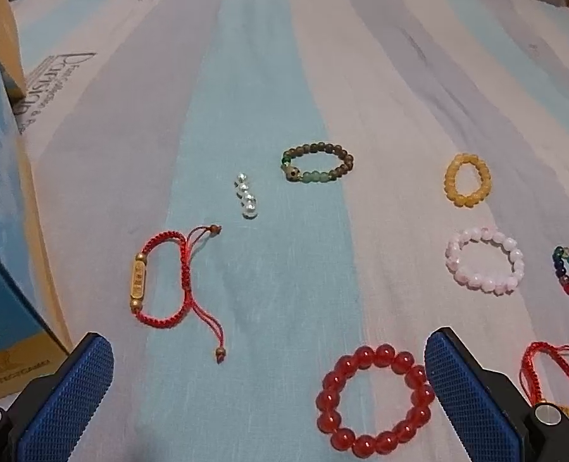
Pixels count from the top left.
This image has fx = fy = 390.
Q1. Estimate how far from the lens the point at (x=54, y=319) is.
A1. ~0.20m

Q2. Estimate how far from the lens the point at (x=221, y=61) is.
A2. ~0.50m

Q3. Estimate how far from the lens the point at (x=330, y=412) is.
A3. ~0.21m

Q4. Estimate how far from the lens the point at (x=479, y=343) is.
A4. ~0.25m

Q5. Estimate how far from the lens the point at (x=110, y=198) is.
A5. ~0.31m

